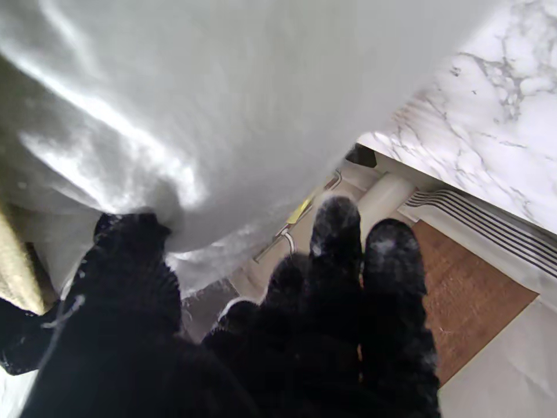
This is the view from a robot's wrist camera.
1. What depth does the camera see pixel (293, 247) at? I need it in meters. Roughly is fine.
0.56
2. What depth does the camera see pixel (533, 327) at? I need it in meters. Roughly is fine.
0.39
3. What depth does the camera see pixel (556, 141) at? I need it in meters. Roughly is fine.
0.27
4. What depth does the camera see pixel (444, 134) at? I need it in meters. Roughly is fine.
0.36
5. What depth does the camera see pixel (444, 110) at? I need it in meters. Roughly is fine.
0.33
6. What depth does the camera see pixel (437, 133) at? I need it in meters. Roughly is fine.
0.37
